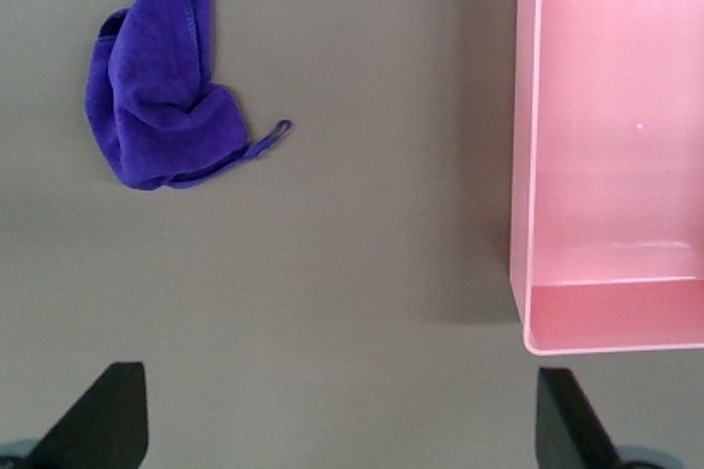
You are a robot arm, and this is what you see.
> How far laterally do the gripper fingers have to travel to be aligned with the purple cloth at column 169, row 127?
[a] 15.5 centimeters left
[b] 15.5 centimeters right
a
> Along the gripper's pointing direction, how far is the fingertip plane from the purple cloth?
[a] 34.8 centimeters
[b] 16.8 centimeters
a
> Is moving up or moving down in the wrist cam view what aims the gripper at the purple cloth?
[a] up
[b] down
a
